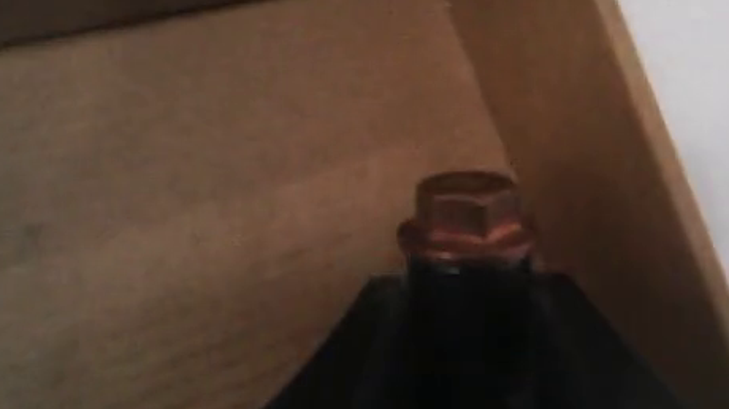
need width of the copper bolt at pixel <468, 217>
1.5 centimeters
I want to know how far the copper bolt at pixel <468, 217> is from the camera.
10.3 centimeters
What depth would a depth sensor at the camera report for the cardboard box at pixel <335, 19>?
16.3 centimeters
